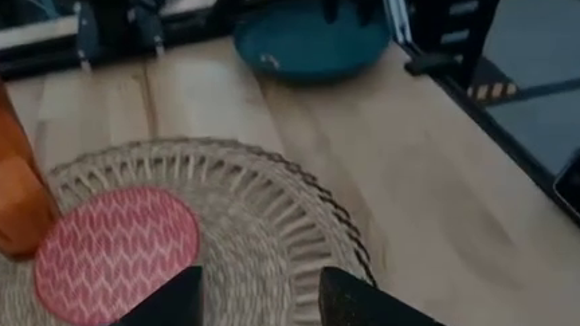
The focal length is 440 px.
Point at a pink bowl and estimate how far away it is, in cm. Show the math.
Location: (124, 243)
Opposite edges: (42, 304), (180, 201)
Span in pixels = √((180 − 42)² + (304 − 201)²) = 172 px
Real span ≈ 11.9 cm
Distance = focal length × real span / span in pixels = 440 × 11.9 / 172 = 30.4 cm
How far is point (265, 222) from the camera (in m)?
0.387
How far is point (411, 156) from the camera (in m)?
0.427
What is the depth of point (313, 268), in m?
0.350
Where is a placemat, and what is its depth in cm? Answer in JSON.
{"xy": [278, 231], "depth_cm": 37.9}
